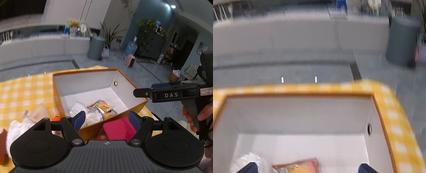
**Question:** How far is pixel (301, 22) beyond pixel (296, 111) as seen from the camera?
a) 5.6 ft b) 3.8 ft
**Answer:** b

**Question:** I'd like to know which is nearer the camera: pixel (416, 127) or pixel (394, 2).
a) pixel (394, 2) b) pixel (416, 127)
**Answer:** b

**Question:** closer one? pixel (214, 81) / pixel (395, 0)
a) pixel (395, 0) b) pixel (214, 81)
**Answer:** b

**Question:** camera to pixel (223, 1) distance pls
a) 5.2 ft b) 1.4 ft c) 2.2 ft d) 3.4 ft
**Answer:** a

